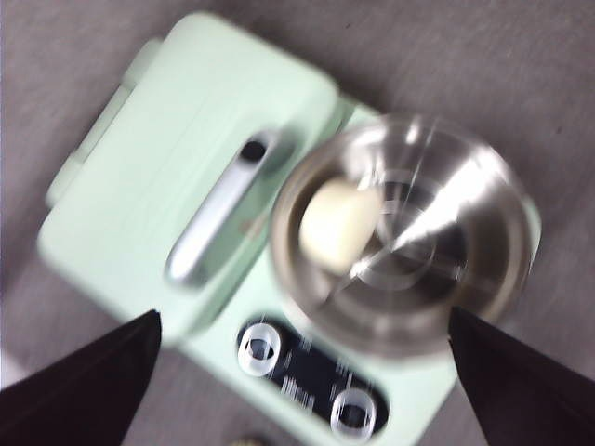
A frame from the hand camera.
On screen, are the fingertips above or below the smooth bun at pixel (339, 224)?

In the image, the fingertips are below the smooth bun at pixel (339, 224).

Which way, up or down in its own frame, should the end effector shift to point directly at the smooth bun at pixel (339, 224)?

To aim directly at the smooth bun at pixel (339, 224), the end effector must shift, in its own frame, down.

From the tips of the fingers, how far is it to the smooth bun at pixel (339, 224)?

The fingertips are 138 mm from the smooth bun at pixel (339, 224).

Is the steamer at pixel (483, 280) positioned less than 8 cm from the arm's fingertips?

No

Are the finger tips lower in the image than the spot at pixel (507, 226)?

Yes.

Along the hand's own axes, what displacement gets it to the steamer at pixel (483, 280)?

Measured from the fingertips in the gripper's own frame, the steamer at pixel (483, 280) lies 110 mm right, 56 mm down and 126 mm forward.

